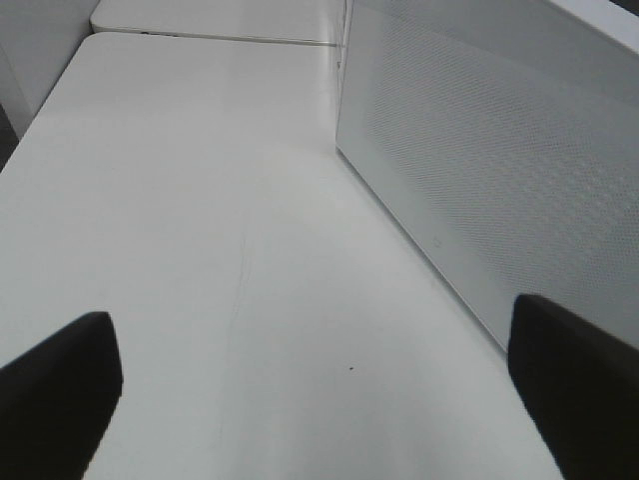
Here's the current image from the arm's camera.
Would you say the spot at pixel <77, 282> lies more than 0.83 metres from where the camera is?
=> no
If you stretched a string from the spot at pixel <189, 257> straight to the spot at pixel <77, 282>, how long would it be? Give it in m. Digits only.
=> 0.097
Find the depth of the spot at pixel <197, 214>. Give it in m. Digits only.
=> 0.499
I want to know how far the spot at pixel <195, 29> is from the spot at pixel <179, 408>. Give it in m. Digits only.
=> 0.618
